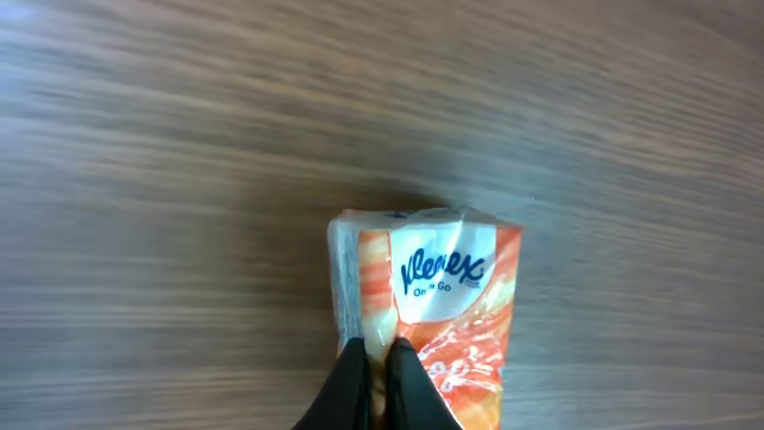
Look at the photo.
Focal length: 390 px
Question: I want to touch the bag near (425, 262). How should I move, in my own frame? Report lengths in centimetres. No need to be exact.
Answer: right 1 / up 2 / forward 1

